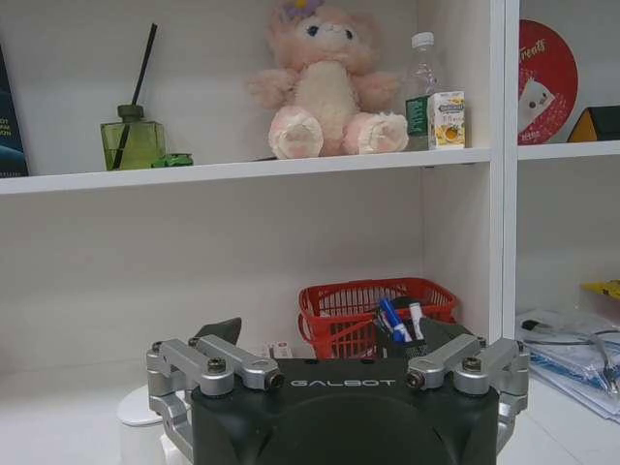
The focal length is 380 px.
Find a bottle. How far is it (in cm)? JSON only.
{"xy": [134, 142], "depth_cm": 63.6}
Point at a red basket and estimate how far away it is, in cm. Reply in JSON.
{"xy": [325, 322], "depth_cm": 56.6}
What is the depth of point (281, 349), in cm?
68.1
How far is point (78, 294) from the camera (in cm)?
70.3
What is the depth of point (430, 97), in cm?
54.1
